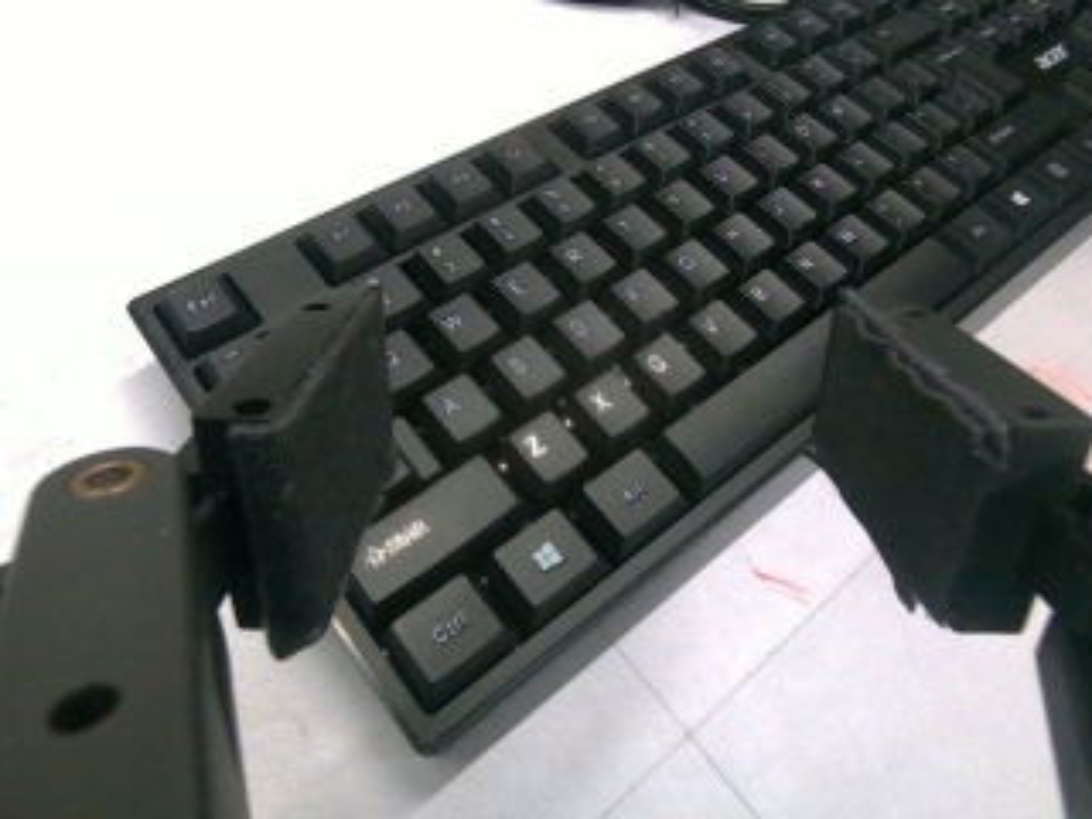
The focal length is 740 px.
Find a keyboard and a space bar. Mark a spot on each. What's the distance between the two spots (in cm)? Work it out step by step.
Keyboard: at (878, 145), depth ≈ 23.2 cm
Space bar: at (735, 424), depth ≈ 17.2 cm
Gap across the image ≈ 10.6 cm
Depth gap = 23.2 − 17.2 = 6.0 cm
Straight-line distance = √(gap across the image² + depth gap²) = √(10.6² + 6.0²) = 12.2 cm
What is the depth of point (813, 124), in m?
0.231
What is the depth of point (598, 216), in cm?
20.6
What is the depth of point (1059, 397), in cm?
7.9
